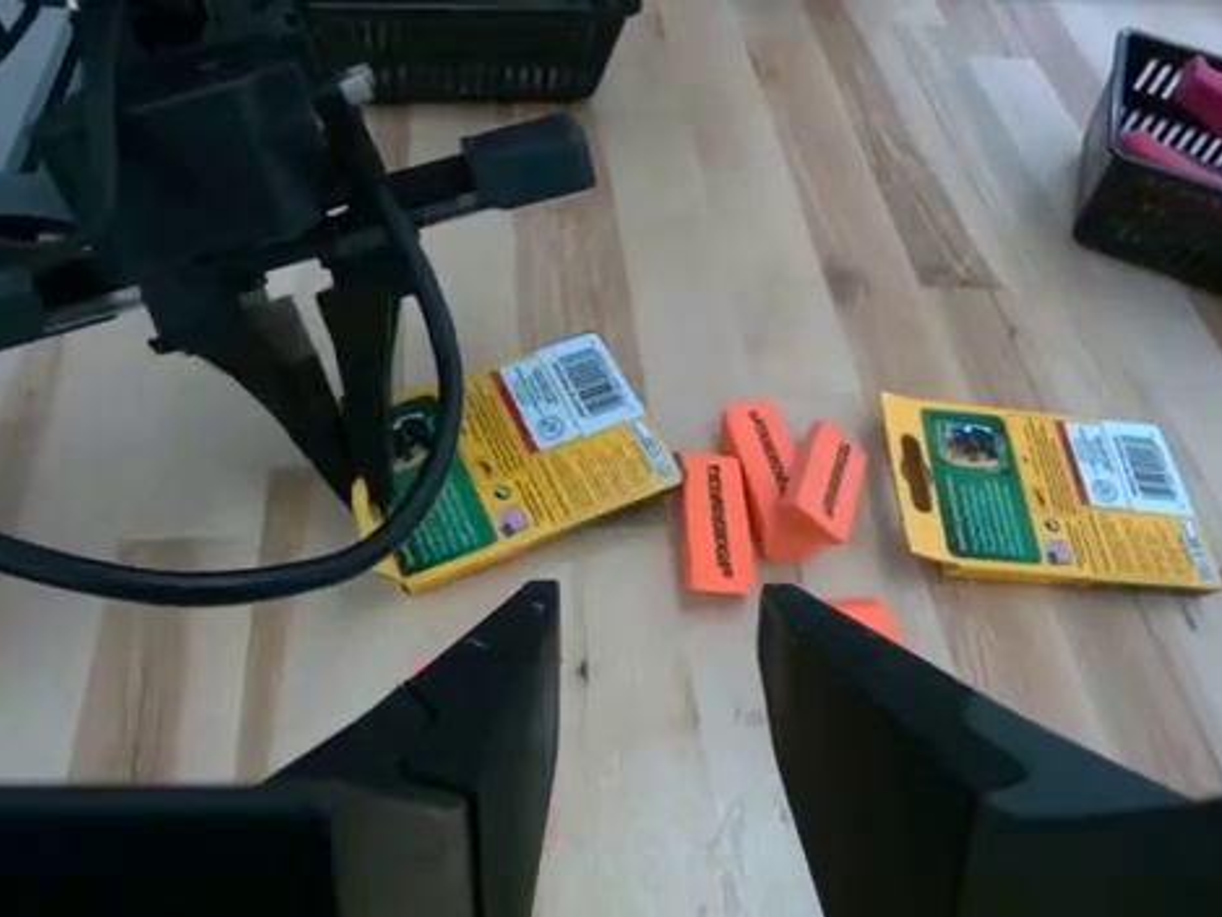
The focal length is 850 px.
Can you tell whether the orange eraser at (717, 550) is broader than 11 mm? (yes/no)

yes

